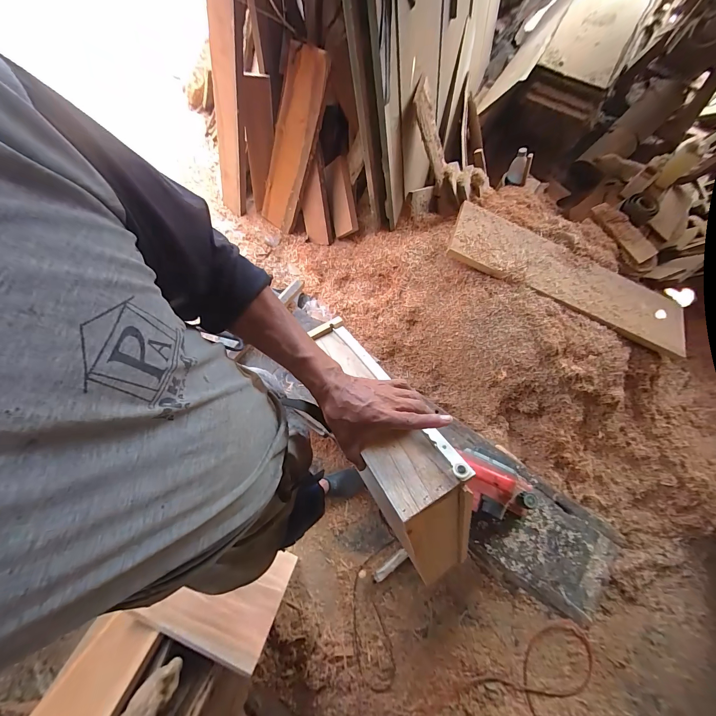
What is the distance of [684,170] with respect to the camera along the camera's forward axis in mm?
1661

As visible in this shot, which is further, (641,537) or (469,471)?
(641,537)

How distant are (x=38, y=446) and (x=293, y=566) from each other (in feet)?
4.136

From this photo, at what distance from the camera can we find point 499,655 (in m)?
1.196

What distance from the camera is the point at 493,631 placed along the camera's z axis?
3.983 ft

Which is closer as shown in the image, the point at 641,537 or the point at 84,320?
the point at 84,320

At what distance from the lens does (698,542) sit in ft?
4.277

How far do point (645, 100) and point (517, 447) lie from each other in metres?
1.900

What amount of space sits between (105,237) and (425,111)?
1.235 meters

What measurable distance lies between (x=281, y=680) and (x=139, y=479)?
1.395 m

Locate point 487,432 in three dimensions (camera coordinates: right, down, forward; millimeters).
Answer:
(491, 283, 1166)

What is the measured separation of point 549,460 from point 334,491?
2.823 feet

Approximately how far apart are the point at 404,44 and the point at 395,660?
2079 mm

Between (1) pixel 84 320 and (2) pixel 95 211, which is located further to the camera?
(2) pixel 95 211

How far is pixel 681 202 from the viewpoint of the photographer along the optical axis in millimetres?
1720

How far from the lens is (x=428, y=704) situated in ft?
3.664

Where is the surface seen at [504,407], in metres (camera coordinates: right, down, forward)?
(0.570, 0.194, 1.191)

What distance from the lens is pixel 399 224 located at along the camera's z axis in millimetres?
1383

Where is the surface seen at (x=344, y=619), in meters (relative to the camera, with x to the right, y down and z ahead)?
(-0.050, 1.000, 1.171)

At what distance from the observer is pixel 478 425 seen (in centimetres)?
117.7

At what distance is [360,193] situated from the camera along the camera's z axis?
5.176ft

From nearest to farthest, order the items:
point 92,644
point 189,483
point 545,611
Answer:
point 189,483 → point 92,644 → point 545,611

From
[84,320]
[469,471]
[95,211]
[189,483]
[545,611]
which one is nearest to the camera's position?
[84,320]
